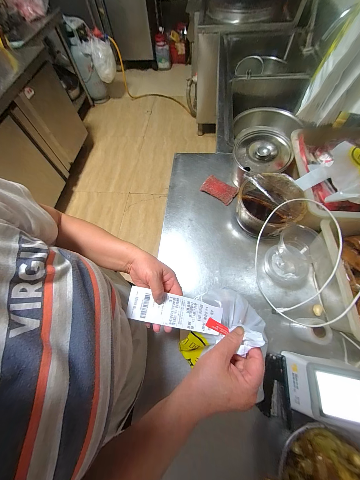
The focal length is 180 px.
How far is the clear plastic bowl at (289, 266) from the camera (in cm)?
48.4
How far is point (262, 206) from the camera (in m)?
0.466
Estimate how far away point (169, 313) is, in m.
0.302
